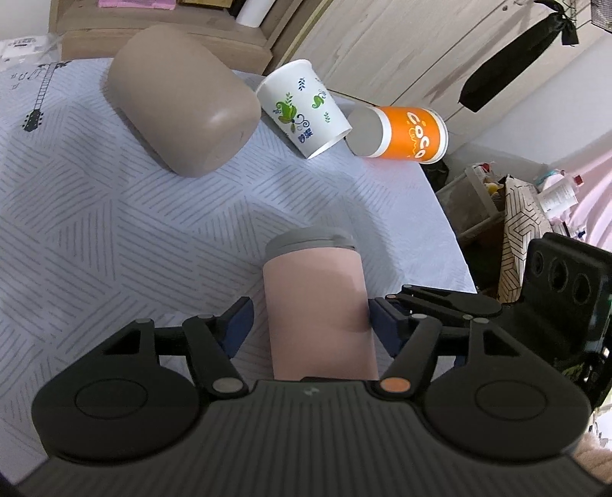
Could you tell me how far apart point [472, 30] and point [514, 300] really are? In mm, please.
Answer: around 745 mm
Estimate how far from the lens point [477, 89] is. In mm, please.
Answer: around 637 mm
the depth at point [90, 313]? In mm, please.
Answer: around 122 mm
distance camera point [128, 163]
In mm, please.
Answer: around 171 mm
How far does point [447, 44] lie from the point of view of this shot? In mm, please.
Answer: around 570 mm
How far does the camera sit from point [472, 30]? In mm, please.
Answer: around 519 mm
What distance separates point [128, 163] from point [477, 89]? In mm, please.
Answer: around 856 mm
